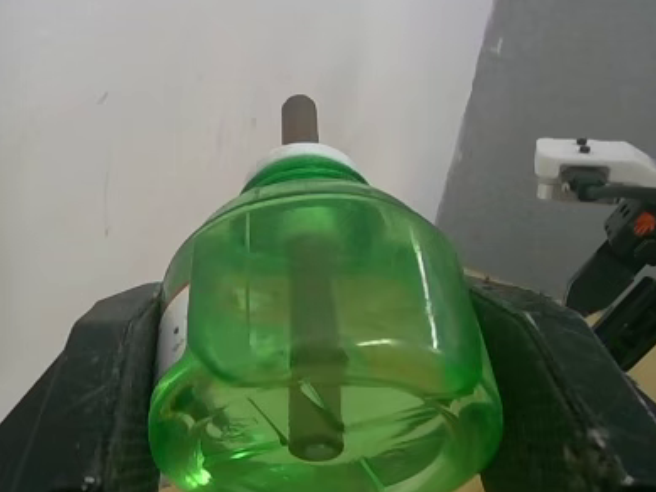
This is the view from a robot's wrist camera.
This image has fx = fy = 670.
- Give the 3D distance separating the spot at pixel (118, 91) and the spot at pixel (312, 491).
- 193 millimetres
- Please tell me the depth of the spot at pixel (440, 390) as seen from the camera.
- 72 millimetres
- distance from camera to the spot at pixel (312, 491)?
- 84 millimetres
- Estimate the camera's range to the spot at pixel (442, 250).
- 85 millimetres
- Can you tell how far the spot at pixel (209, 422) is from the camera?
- 74 millimetres
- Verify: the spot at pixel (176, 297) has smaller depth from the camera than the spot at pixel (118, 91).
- Yes
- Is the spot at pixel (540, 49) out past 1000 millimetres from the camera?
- No
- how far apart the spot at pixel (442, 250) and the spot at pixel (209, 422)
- 35 millimetres
